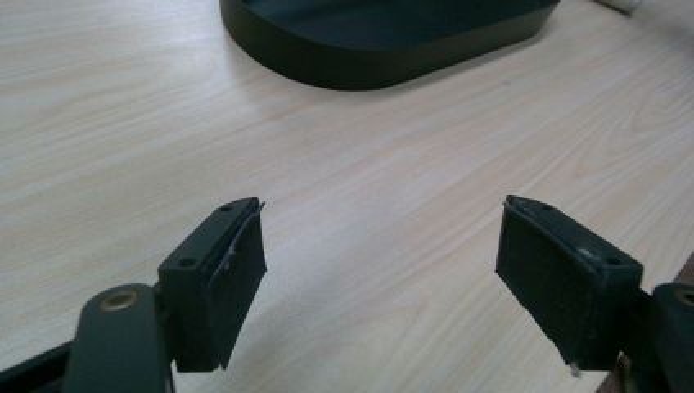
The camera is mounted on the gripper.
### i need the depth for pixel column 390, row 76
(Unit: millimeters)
approximately 214mm

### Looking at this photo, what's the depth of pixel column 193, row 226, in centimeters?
approximately 15.0cm

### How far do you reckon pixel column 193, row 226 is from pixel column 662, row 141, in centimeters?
approximately 31.2cm

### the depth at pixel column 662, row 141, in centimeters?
approximately 25.1cm

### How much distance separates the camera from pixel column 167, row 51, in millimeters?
approximately 200mm

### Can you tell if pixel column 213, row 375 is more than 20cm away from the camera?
no

